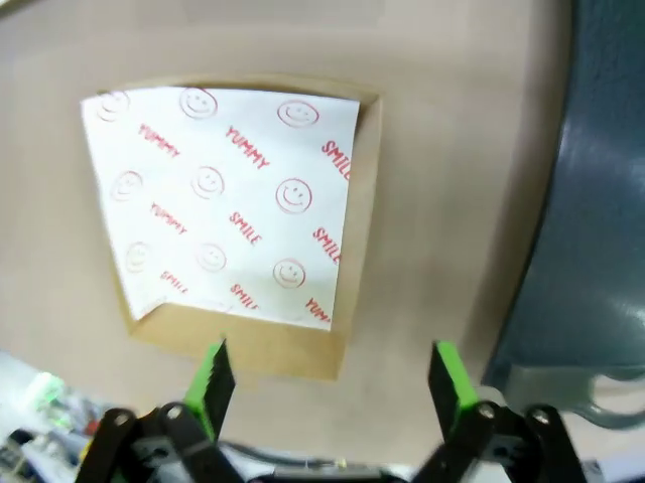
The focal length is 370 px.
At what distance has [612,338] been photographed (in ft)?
0.591

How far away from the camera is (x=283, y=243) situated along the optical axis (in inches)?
7.34

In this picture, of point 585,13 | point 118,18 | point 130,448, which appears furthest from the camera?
point 118,18

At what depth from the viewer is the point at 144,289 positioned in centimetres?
19.5

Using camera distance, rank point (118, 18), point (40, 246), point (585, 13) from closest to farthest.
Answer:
point (585, 13) → point (118, 18) → point (40, 246)

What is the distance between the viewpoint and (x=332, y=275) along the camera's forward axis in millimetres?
190

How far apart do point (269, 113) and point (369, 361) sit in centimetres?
15.0

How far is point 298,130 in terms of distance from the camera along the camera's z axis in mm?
157

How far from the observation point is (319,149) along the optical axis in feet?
0.535

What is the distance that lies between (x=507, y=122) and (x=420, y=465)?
0.849 ft

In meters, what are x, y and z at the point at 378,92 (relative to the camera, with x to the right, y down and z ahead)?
(0.022, -0.070, 0.150)

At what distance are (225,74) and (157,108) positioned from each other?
0.115 feet

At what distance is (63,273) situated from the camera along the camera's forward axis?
0.219 metres

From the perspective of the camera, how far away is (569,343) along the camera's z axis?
0.605ft

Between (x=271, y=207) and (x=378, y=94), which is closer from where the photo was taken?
(x=378, y=94)

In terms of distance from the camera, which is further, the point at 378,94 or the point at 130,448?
the point at 378,94

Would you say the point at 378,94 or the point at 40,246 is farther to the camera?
the point at 40,246

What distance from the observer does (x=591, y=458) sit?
24.4 cm

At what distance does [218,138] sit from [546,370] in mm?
230

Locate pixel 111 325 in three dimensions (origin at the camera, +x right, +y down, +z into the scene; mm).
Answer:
(-158, 56, 232)

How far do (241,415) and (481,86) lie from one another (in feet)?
0.859

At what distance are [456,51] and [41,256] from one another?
11.67 inches

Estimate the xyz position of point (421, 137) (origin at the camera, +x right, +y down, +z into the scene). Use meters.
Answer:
(0.042, -0.051, 0.156)
